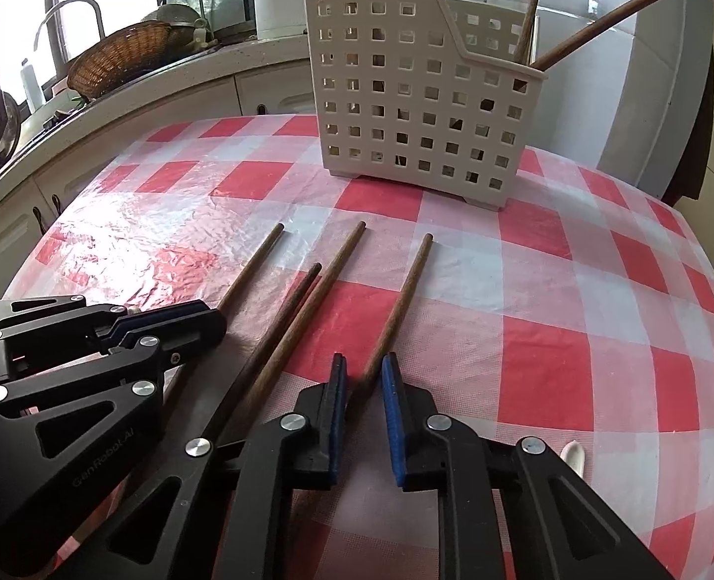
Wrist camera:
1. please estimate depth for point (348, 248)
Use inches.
6.8
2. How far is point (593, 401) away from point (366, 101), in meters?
0.217
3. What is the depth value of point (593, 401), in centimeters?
11.2
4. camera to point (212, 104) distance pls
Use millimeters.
384
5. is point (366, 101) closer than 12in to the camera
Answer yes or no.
yes
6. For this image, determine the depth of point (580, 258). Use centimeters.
17.0
